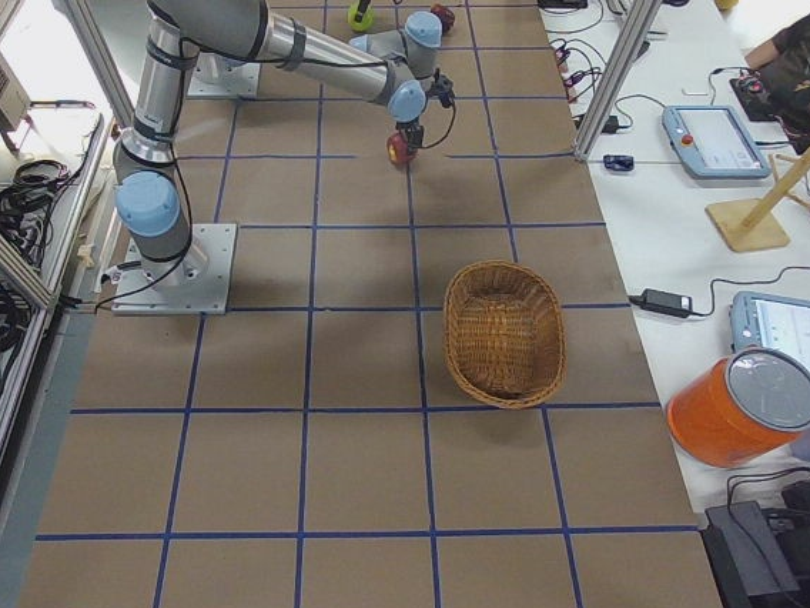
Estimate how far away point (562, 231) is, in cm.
128.6
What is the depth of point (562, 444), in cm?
102.5
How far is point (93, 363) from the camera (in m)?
1.12
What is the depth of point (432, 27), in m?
1.06
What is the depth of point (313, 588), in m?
0.90
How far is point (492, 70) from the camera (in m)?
1.62
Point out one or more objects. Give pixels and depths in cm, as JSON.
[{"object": "black power adapter", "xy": [649, 299], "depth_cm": 126.4}, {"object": "wooden stand", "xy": [752, 224], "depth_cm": 136.6}, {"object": "aluminium frame post", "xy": [638, 29], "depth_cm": 110.0}, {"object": "woven wicker basket", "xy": [505, 334], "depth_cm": 112.4}, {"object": "orange bucket with lid", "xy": [752, 406], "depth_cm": 91.8}]
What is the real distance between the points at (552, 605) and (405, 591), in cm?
24.7
